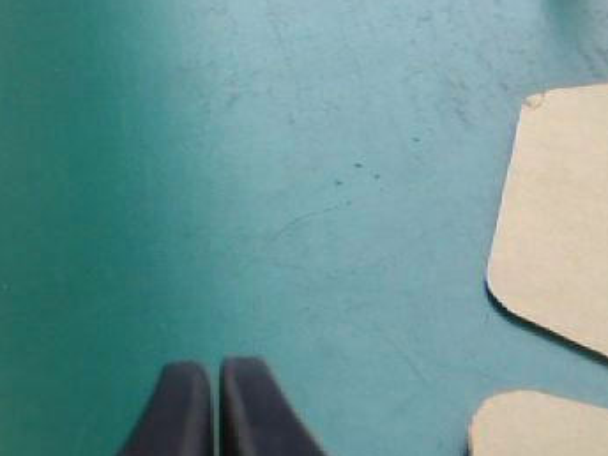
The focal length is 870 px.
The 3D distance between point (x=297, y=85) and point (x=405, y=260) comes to 5 inches.
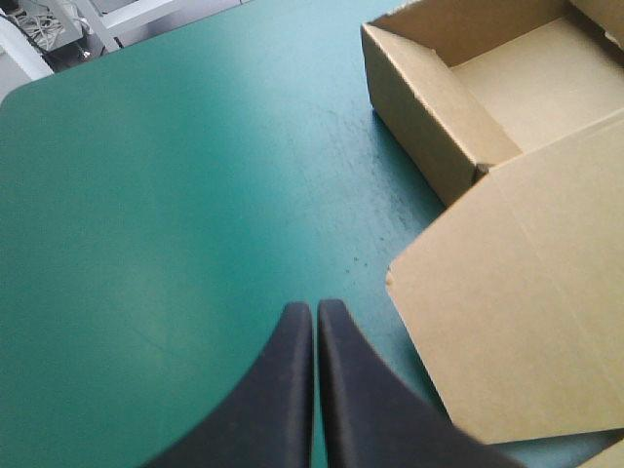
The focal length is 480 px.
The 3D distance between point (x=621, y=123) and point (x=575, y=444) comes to 8 inches.
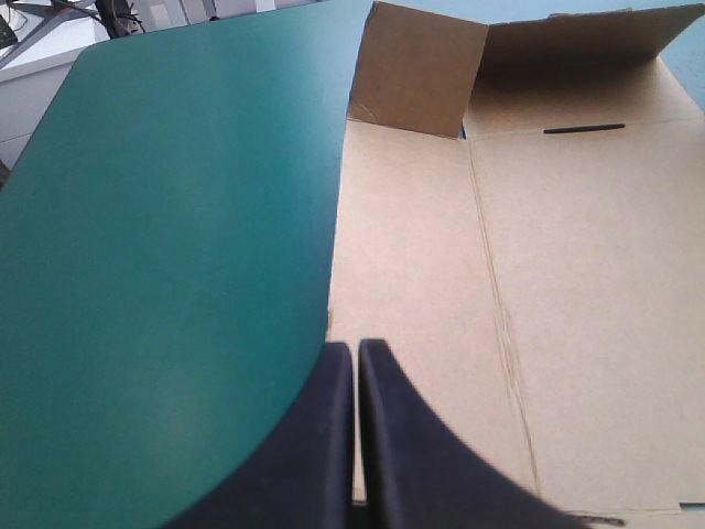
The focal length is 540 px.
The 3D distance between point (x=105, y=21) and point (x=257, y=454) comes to 91 inches.
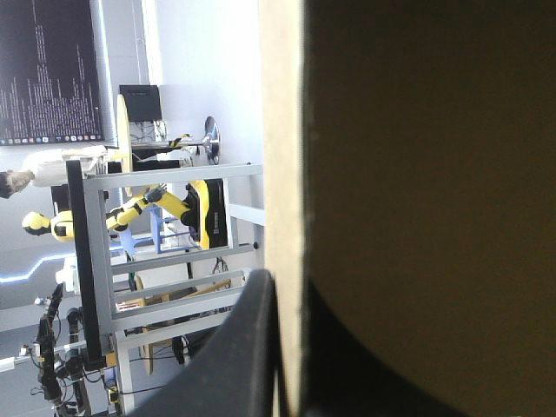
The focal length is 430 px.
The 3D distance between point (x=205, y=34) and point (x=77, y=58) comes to 88 inches.
